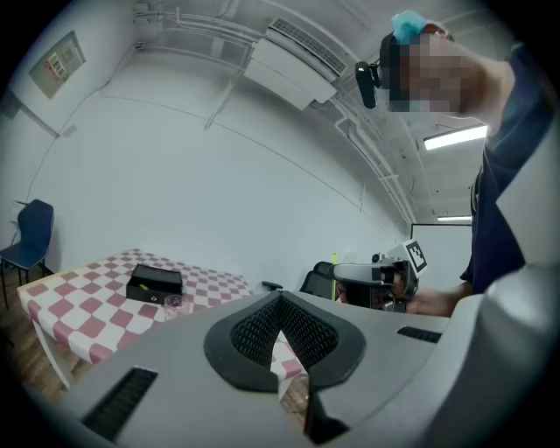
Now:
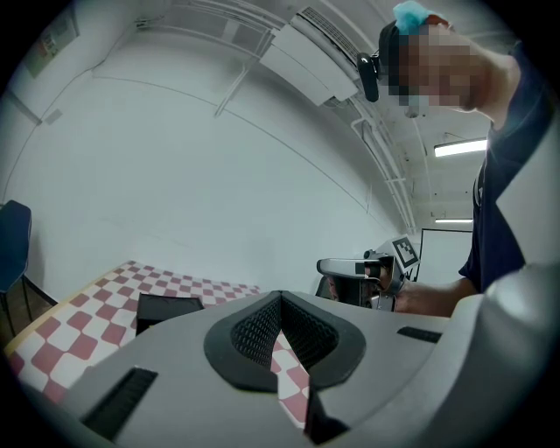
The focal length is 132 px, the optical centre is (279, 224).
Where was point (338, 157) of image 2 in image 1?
[326, 158]
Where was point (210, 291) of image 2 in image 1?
[196, 274]
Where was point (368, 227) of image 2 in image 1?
[363, 226]
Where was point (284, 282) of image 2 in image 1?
[270, 273]
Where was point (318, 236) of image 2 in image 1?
[304, 233]
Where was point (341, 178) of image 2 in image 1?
[329, 178]
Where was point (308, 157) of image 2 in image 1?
[293, 159]
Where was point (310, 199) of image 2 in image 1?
[294, 198]
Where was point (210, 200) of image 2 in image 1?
[201, 200]
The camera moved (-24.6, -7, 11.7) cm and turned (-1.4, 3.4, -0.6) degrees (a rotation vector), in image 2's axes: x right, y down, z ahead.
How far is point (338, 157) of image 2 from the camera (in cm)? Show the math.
In image 1: (326, 158)
Lens distortion: too large to triangulate
Estimated depth: about 170.5 cm
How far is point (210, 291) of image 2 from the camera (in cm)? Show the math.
In image 1: (196, 274)
Lens distortion: too large to triangulate
Estimated depth: about 71.4 cm
